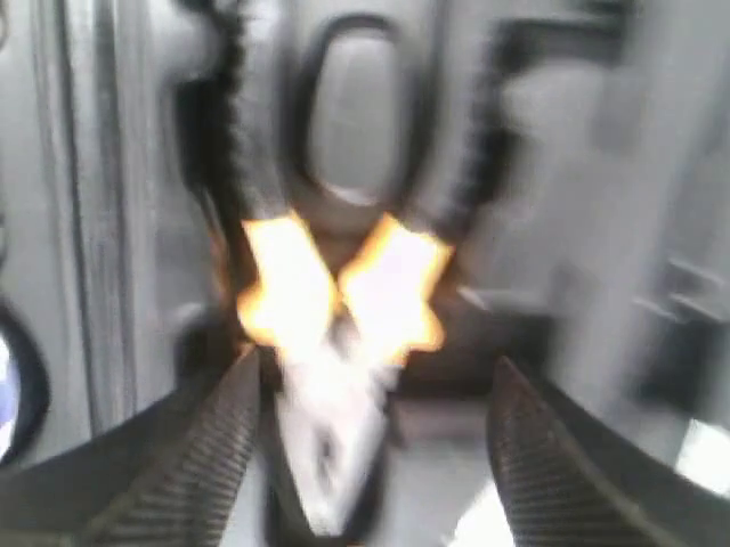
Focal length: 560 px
Of the pliers near (343, 299) and the spot at pixel (113, 99), the one sitting further away is the pliers near (343, 299).
Measured from the camera, the spot at pixel (315, 81) is 11 centimetres away.
The actual distance between the pliers near (343, 299) and the spot at pixel (545, 531) is close to 6 centimetres.
The estimated distance from the spot at pixel (457, 383) to the spot at pixel (315, 81) is 8 centimetres.
The estimated depth of the spot at pixel (177, 218) from the camera is 11 centimetres.
The distance between the lens and the spot at pixel (107, 184) is 11 centimetres.
The estimated depth of the spot at pixel (253, 280) from the camera is 12 centimetres.
The spot at pixel (545, 531) lies at roughly 9 centimetres from the camera.
